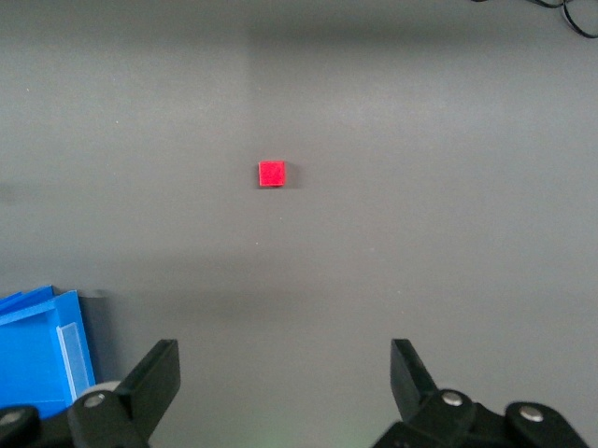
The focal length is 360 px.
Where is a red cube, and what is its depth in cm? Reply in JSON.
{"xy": [273, 176], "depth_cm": 56.6}
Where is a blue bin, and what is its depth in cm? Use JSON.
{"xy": [47, 372], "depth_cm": 61.1}
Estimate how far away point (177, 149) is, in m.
0.575
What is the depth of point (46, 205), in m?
0.602
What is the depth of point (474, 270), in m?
0.593
